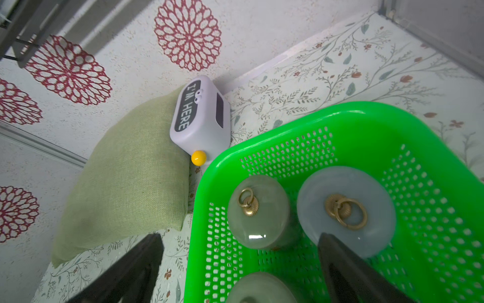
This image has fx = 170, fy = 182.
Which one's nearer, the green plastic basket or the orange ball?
The green plastic basket
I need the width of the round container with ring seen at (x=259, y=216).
Around 3.1 inches
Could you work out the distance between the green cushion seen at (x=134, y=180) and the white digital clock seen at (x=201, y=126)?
Around 6.6 inches
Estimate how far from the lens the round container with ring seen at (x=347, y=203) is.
Around 5.9 inches
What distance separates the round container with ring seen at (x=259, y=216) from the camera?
Around 7.7 inches
